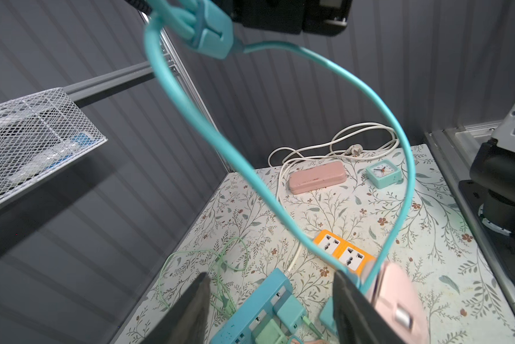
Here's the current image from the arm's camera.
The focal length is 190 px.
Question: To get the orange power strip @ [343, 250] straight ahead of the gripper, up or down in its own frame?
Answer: It's down in the gripper's frame.

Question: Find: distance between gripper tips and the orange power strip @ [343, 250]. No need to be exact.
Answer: 13 in in a straight line.

